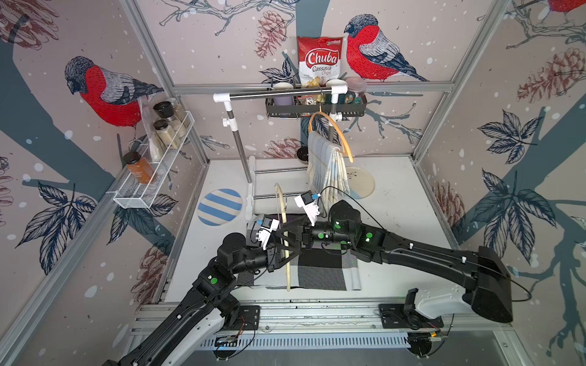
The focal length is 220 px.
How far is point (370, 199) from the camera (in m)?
1.059
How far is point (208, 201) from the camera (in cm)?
104.9
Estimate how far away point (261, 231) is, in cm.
64.3
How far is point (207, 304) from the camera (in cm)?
51.0
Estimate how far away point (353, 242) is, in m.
0.554
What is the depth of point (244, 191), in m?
1.081
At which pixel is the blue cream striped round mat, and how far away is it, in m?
(218, 207), 1.036 m
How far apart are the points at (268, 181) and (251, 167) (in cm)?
11.4
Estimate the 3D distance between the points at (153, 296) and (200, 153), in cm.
69.0
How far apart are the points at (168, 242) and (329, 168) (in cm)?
74.8
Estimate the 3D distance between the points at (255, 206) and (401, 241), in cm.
68.8
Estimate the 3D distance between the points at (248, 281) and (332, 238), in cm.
41.2
